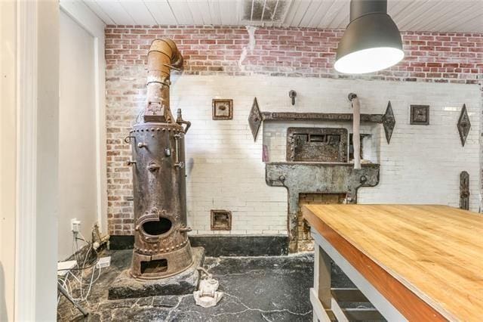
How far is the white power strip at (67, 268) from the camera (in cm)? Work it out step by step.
Edge pixels: (57, 263), (77, 263)
Actual size ≈ 16.8 cm
Size in pixels = 77 - 57 = 20 px
Focal length ≈ 230 px
Distance from the camera = focal length * actual size / size in pixels = 230 * 16.8 / 20 = 193.2 cm
